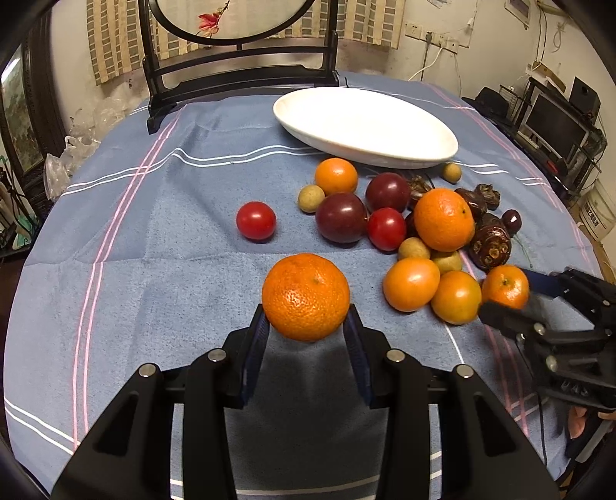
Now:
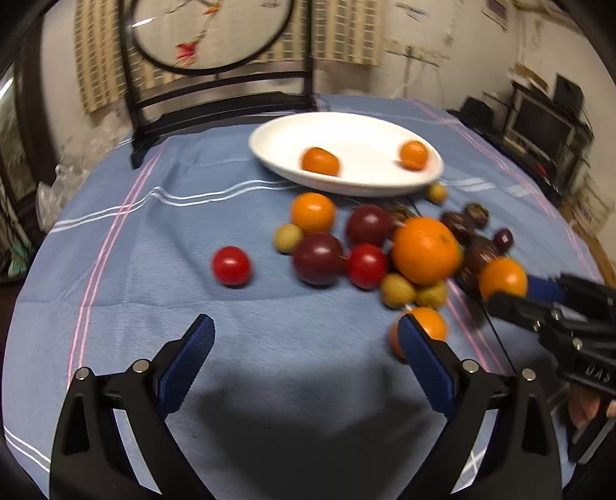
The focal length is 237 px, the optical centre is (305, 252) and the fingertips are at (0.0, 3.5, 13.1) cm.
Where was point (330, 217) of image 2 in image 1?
[353, 180]
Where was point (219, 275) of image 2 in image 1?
[243, 229]
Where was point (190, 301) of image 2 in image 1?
[214, 253]
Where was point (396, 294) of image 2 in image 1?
[414, 258]
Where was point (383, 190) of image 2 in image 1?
[402, 162]
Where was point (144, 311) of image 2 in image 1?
[166, 266]
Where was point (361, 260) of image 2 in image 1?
[383, 222]
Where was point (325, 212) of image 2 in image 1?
[348, 175]
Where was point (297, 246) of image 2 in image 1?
[320, 206]
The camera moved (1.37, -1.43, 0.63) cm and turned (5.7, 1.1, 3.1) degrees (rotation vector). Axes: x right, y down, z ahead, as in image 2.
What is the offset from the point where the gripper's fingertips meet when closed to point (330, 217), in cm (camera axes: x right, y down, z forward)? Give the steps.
Same point in image 1: (353, 180)
Lens distortion: too large to triangulate
Estimated depth ≈ 19.2 cm
Right of the camera = (x - centre x) · depth / focal length = (330 - 305) · 19.2 / 237 = 2.0 cm
Down from the camera = (y - centre y) · depth / focal length = (217 - 252) · 19.2 / 237 = -2.8 cm
Offset = (right, down, depth) - fingertips = (2.0, -2.8, 19.2) - (0.0, 3.5, 13.1) = (2.0, -6.3, 6.1) cm
Would closing now pinch that exact spot? no
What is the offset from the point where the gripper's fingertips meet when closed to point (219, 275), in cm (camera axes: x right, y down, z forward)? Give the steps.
Same point in image 1: (243, 229)
Lens distortion: too large to triangulate
Estimated depth ≈ 16.0 cm
Right of the camera ≈ -6.1 cm
Down from the camera ≈ 1.6 cm
Offset = (right, down, depth) - fingertips = (-6.1, 1.6, 16.0) - (0.0, 3.5, 13.1) = (-6.1, -1.9, 2.9) cm
Would closing now pinch that exact spot? no
